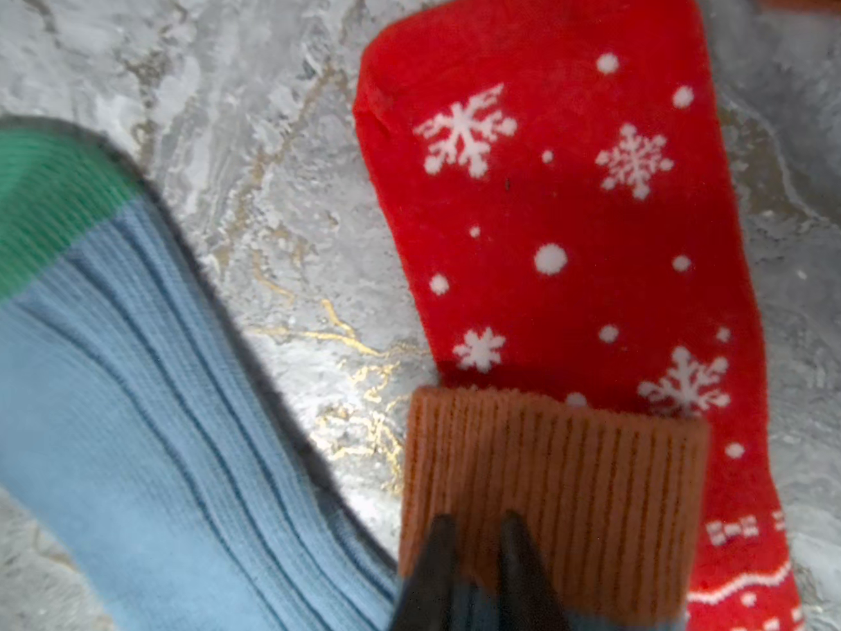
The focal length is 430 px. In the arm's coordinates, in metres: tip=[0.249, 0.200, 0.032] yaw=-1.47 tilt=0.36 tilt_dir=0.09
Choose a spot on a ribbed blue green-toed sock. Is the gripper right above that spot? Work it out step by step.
Ribbed blue green-toed sock: at (105, 397)
Spot straight below the gripper: (488, 542)
Gap right in the image: about -0.104 m
Gap up in the image: about 0.023 m
Image right, in the arm's axes = (cos(yaw), sin(yaw)) = (cos(-1.47), sin(-1.47)) = (0.101, -0.995)
Image up, in the arm's axes = (-sin(yaw), cos(yaw)) = (0.995, 0.101)
Move = gap right * image right + gap up * image up = -0.104 * (0.101, -0.995) + 0.023 * (0.995, 0.101) = (0.012, 0.106) m
Goal = tip + move = (0.249, 0.200) + (0.012, 0.106) = (0.261, 0.306) m
Distance to move = sqrt(0.012^2 + 0.106^2) = 0.107 m
Lined up (within 0.02 m)? 0.107 >= 0.02, so no
